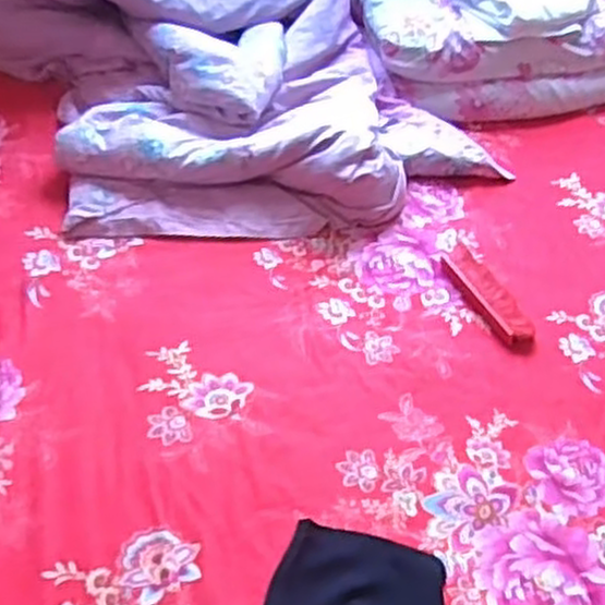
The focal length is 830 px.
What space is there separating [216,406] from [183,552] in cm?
21.3

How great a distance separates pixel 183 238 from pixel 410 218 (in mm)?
386

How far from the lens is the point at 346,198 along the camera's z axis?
1.38 m

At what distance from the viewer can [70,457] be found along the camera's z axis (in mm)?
1102

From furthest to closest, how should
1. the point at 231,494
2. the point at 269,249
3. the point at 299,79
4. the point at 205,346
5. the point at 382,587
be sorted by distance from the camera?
the point at 299,79, the point at 269,249, the point at 205,346, the point at 231,494, the point at 382,587

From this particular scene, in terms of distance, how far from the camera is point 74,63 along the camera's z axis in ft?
5.29

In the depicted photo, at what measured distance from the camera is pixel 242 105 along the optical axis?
1.44 m

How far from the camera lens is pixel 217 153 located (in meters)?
1.39

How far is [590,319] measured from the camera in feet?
4.31

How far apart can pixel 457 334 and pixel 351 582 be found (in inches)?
17.77

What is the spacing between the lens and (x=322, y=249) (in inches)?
54.33

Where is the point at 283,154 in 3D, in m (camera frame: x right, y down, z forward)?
(-0.028, -0.242, 1.380)

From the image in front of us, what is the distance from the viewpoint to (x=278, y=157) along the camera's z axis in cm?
138.1

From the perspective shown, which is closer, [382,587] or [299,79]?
[382,587]

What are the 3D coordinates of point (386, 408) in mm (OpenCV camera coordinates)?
(119, 149, 1168)

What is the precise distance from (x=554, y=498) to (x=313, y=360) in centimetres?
39.0

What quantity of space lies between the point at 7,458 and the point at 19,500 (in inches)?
2.63

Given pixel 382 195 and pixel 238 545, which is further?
pixel 382 195

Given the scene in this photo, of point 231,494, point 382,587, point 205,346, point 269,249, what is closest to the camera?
point 382,587

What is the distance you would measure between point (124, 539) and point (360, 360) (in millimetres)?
411

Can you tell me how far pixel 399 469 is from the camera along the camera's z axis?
1110 mm

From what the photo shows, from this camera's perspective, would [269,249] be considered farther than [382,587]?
Yes

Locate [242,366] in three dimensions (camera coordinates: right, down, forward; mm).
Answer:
(-84, 92, 1203)
